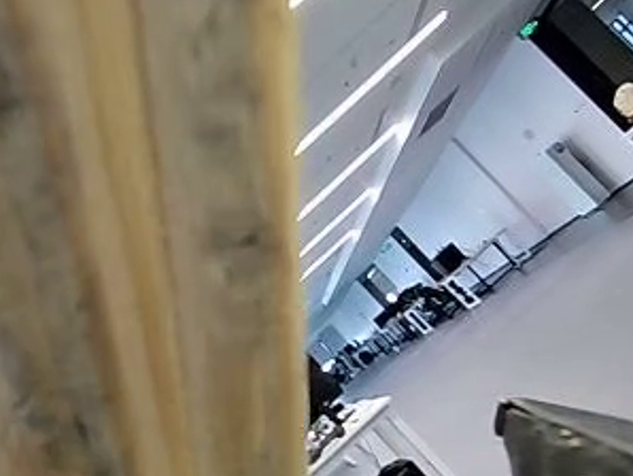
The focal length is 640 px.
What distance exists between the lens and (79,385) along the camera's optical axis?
0.186 ft

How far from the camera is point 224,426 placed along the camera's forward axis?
0.210 feet

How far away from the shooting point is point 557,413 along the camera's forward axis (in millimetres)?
86

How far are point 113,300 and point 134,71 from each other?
1.9cm

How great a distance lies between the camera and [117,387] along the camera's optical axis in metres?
0.06

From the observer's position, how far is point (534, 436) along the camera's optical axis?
0.08 meters

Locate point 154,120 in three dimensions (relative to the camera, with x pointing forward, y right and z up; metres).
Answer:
(0.055, -0.013, 0.009)

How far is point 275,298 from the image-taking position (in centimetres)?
6.3

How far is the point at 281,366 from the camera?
6.6cm

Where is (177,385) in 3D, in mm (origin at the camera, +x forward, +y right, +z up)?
(61, -14, -14)

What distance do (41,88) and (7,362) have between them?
0.02m

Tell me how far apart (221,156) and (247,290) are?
12 millimetres

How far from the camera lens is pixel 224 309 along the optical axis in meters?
0.06

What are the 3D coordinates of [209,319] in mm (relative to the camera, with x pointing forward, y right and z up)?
(60, -10, -8)

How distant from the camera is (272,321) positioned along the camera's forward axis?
0.06 metres

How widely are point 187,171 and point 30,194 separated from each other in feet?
0.04
